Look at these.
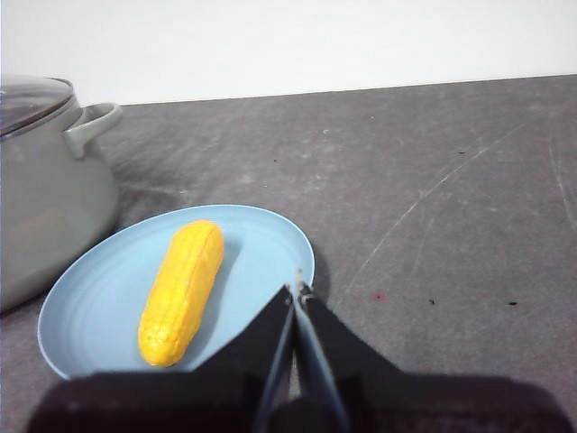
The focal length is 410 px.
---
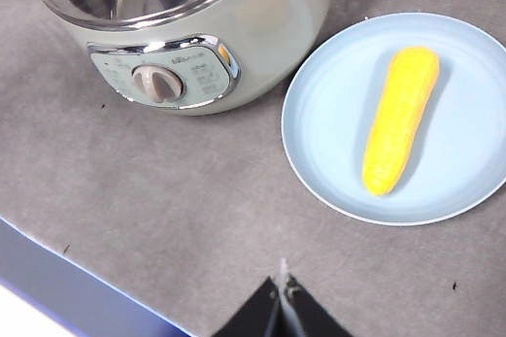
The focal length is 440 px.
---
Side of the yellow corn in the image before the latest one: left.
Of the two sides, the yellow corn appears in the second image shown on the right.
